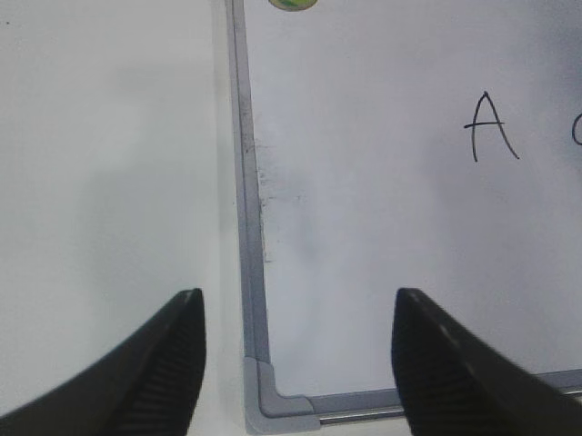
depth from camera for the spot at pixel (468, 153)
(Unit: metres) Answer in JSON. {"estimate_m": 0.376}
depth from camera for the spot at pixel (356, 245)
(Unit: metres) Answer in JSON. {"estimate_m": 0.339}
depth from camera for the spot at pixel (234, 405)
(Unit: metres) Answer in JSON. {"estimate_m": 0.294}
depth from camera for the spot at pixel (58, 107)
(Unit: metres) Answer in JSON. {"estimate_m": 0.393}
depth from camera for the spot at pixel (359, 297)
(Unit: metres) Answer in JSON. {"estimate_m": 0.322}
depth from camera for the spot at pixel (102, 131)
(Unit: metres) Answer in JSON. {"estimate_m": 0.383}
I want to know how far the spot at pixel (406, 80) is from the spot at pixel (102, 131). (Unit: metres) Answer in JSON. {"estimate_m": 0.272}
